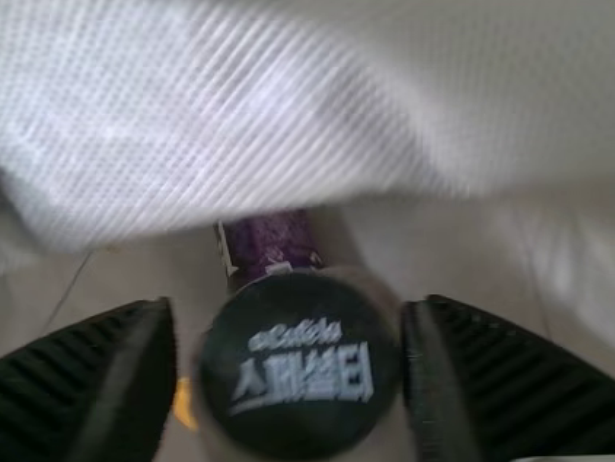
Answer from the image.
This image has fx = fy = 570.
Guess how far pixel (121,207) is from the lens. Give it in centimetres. 9.0 centimetres.
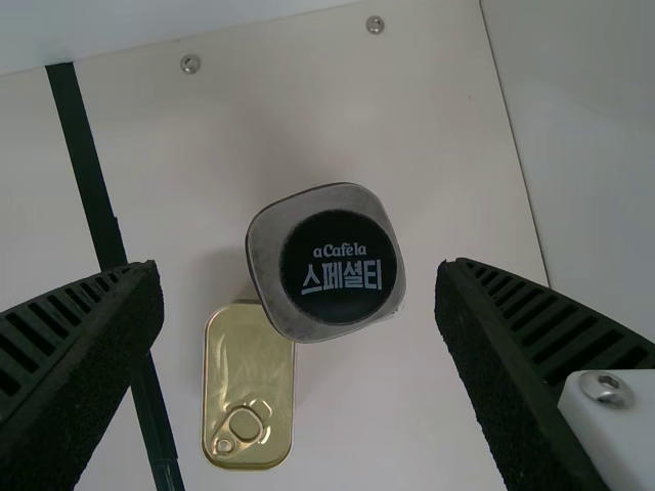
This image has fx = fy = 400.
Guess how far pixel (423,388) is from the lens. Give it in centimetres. 30.0 centimetres.
